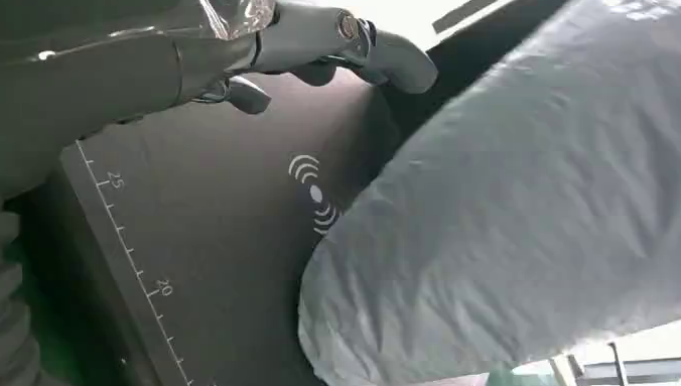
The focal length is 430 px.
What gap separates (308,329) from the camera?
0.718 feet

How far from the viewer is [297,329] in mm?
227

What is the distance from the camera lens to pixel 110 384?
160 mm

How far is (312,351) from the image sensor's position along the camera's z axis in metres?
0.22

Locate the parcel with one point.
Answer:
(538, 204)
